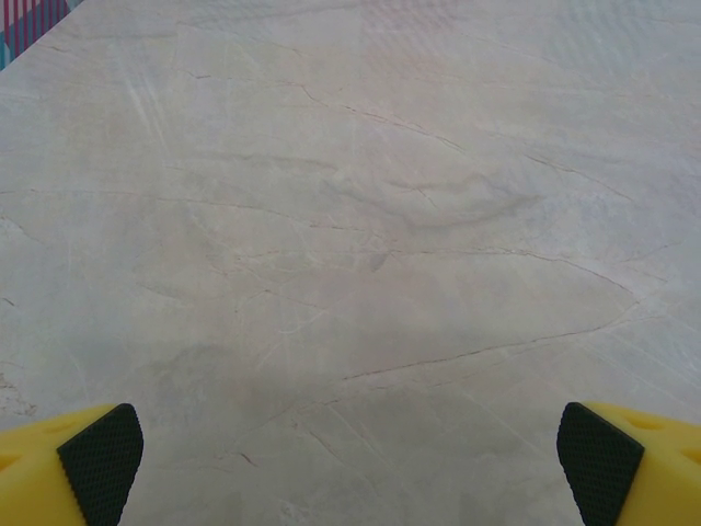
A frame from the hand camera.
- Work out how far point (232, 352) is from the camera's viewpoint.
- 15.7 cm
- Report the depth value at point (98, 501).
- 7.8 cm
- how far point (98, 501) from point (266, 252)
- 11.7 cm
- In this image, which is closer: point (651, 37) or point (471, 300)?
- point (471, 300)
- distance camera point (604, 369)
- 15.0 cm
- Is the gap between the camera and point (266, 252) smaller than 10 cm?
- nope
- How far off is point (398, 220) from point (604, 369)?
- 9.8 cm
